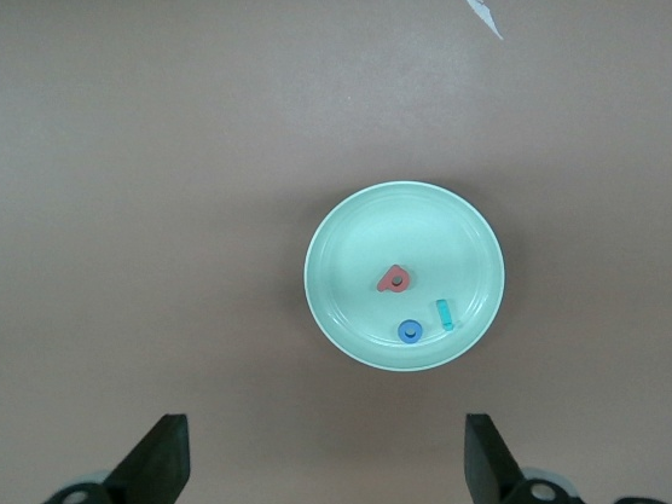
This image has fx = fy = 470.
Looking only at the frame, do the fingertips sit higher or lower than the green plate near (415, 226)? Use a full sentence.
In the frame, the fingertips appear lower than the green plate near (415, 226).

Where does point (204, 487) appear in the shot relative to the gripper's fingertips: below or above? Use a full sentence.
Point (204, 487) appears below the gripper's fingertips in the shot.

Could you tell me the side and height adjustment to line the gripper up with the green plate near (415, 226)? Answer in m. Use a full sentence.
To center the green plate on the tool axis, the gripper moves 0.068 meters right and 0.055 meters up.

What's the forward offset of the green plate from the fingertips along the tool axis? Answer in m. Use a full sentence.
The axial distance from the jaws to the green plate is 0.316 meters.

